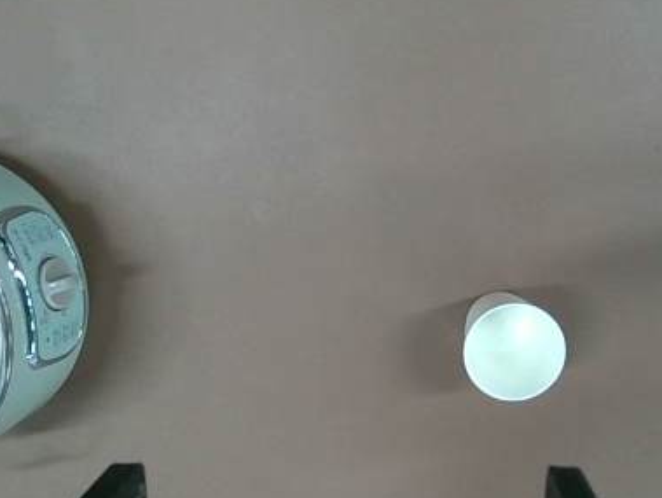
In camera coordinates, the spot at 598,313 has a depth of 57.3 centimeters.
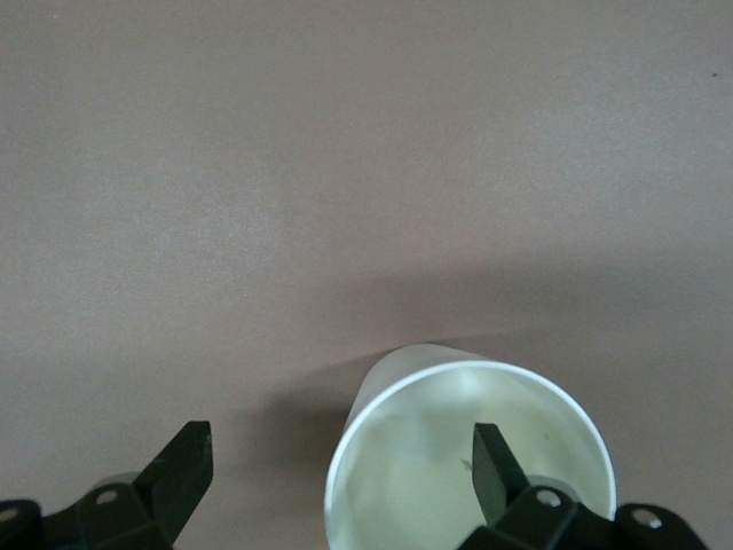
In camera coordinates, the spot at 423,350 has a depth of 18.1 centimeters.
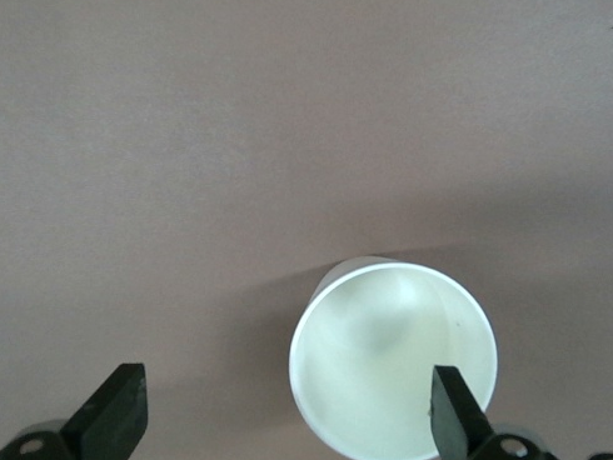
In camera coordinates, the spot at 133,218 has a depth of 25.9 centimeters.
